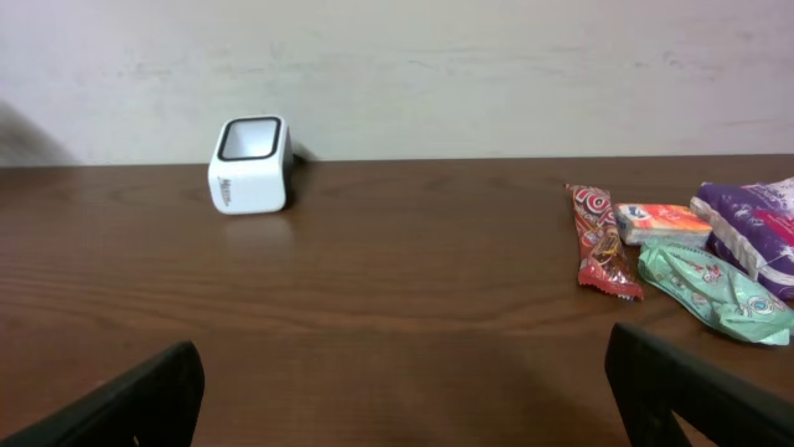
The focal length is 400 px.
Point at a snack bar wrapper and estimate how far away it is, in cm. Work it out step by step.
Pixel: (732, 303)
Opposite edges: (699, 318), (734, 267)
Size in pixels = sqrt((734 - 699)^2 + (318 - 267)^2) = 62 px
Physical size ≈ 4.7 cm
Distance = focal length * physical size / size in pixels = 400 * 4.7 / 62 = 30.3 cm
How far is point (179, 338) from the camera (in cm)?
32.5
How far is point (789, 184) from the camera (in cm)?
36.9
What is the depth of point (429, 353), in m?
0.301
